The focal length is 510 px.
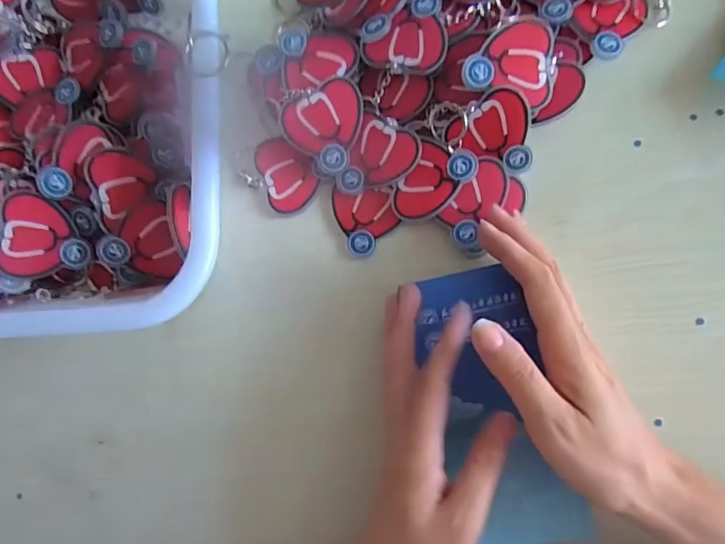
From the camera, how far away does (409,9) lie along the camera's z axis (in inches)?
12.93

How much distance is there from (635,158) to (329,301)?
0.696 feet

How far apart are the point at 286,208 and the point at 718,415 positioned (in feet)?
0.96

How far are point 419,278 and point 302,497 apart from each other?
15.7 centimetres

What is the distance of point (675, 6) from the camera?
0.33m

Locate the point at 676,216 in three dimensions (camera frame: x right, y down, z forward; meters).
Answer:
(0.193, -0.033, 0.314)

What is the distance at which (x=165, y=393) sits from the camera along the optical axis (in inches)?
13.47

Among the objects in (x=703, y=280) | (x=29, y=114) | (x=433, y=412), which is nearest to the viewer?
(x=433, y=412)

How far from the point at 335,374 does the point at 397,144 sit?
15.1 centimetres

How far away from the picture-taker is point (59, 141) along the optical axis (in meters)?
0.32

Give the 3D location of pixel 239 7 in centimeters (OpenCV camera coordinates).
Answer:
(-8.6, -18.4, 37.5)

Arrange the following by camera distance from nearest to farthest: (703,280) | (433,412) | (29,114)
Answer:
(433,412)
(703,280)
(29,114)

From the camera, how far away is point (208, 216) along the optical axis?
267 mm

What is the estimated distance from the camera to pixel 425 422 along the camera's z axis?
25.3 cm

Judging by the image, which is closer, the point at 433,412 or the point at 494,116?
the point at 433,412

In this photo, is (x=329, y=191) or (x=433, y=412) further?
(x=329, y=191)

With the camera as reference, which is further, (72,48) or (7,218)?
(72,48)

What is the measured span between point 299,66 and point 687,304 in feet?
0.93

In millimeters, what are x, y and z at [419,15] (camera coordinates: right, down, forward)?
(35, -157, 327)

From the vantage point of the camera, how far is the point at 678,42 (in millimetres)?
328

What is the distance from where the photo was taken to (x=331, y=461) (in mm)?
317

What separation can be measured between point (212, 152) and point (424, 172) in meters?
0.13

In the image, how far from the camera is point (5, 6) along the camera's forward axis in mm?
357
